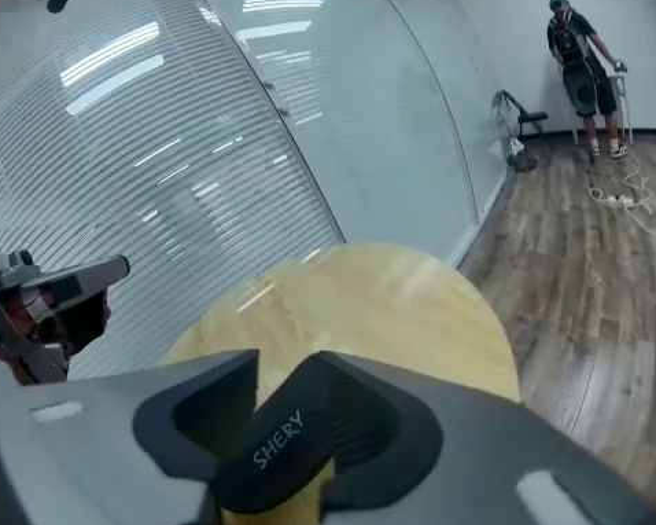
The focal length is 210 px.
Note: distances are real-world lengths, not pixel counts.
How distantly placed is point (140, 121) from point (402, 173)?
0.937m

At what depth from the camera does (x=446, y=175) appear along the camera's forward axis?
1.035 metres

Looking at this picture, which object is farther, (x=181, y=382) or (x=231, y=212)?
(x=231, y=212)

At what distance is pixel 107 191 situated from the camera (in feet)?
1.048

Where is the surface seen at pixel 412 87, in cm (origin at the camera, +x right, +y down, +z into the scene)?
(45.1, -83.9, 81.8)

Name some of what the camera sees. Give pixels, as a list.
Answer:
- case [273, 443]

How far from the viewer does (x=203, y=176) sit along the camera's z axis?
1.476 ft

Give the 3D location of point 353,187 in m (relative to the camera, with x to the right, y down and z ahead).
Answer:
(0.093, -0.259, 0.705)

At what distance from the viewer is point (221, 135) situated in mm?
451

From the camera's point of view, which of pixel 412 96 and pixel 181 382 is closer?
pixel 181 382

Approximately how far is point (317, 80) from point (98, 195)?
758 mm

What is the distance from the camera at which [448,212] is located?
3.563 ft

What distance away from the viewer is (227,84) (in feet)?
1.392

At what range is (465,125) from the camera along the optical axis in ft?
3.702

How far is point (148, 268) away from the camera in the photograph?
41.1 cm

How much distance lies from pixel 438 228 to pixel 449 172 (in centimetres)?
33.1

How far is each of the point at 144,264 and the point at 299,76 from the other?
2.444 feet
